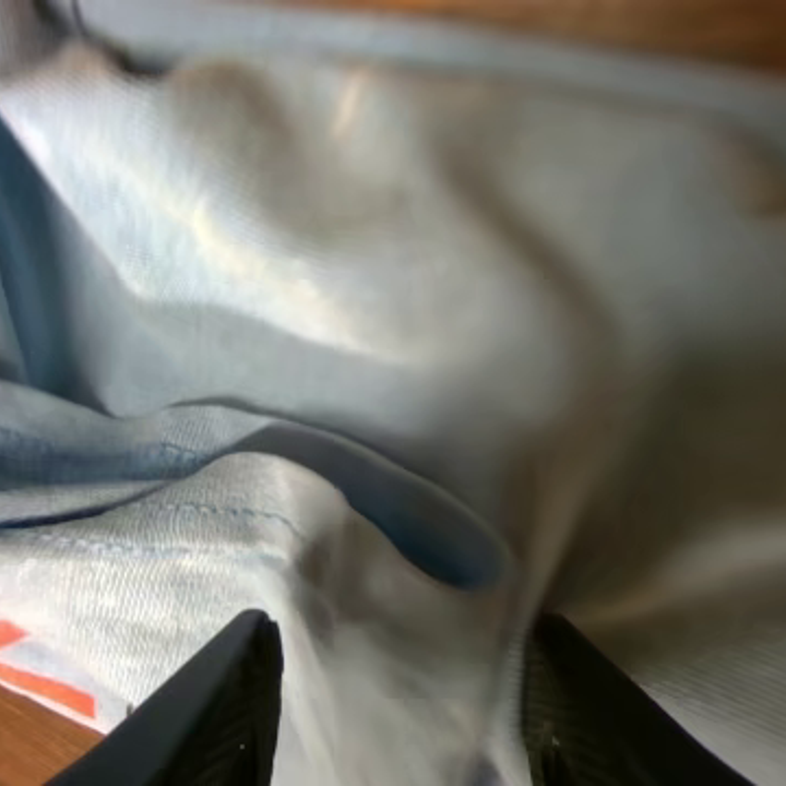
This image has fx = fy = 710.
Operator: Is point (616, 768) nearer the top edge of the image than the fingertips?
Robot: no
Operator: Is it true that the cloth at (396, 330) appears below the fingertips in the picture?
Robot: no
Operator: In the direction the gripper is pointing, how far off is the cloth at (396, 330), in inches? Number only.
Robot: 1.9
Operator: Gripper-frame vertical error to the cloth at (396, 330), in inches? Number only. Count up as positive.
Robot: 1.1
